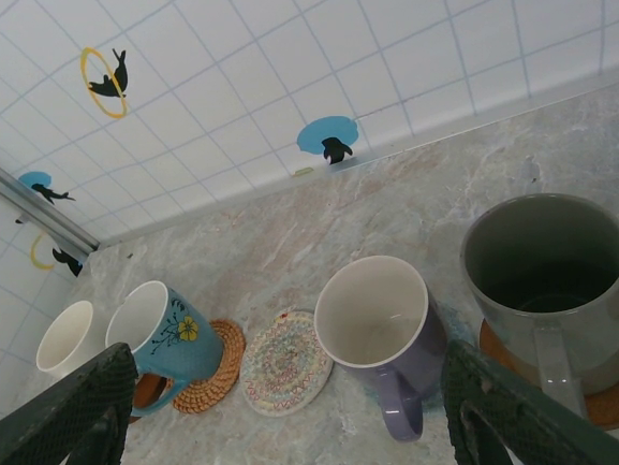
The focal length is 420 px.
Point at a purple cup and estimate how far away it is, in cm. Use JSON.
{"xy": [378, 329], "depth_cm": 36.9}
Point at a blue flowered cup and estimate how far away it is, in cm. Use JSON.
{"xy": [163, 339], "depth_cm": 38.7}
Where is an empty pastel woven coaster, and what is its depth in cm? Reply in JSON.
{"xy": [285, 363], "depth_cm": 41.0}
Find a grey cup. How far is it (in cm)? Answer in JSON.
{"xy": [544, 275], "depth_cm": 28.7}
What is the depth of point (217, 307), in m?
0.525
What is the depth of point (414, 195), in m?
0.467
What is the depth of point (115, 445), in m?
0.084
